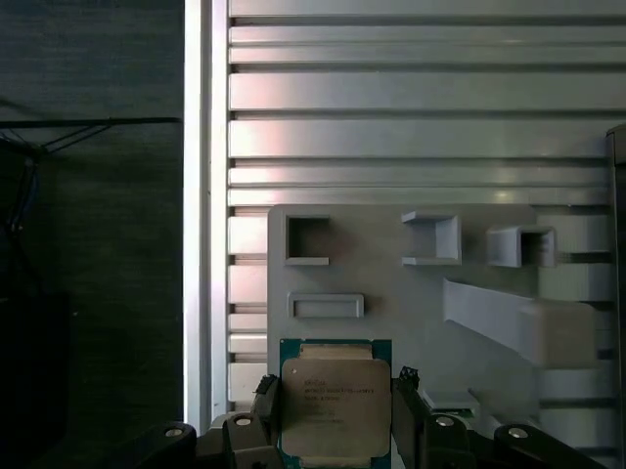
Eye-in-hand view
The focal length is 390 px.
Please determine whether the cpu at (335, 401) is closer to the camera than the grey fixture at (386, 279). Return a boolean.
true
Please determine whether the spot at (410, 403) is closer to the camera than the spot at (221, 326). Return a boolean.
true
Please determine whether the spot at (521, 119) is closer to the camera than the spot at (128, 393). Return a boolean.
true
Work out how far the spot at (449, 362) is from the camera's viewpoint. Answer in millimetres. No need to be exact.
~309 mm
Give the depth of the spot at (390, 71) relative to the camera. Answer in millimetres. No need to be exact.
~320 mm
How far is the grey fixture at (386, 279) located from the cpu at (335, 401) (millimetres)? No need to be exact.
~169 mm
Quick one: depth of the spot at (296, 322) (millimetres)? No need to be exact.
~307 mm
